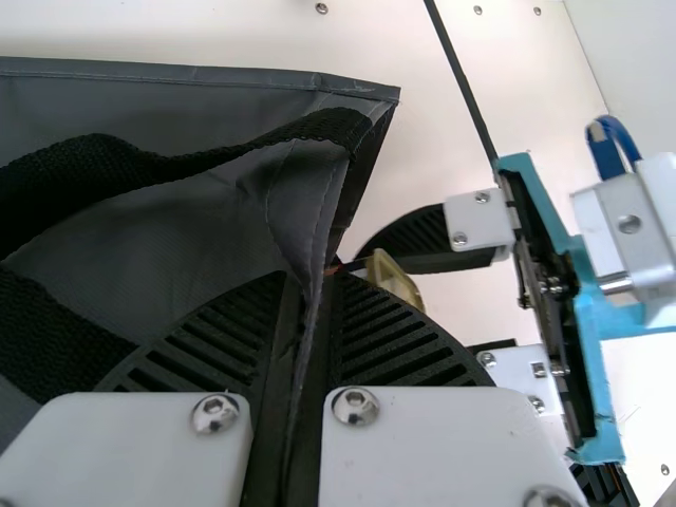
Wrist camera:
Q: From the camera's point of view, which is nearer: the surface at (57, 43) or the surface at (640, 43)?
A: the surface at (57, 43)
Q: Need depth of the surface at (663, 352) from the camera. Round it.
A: approx. 23 inches
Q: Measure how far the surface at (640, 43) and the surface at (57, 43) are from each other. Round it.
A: approx. 28 inches
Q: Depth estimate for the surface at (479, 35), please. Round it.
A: approx. 21 inches
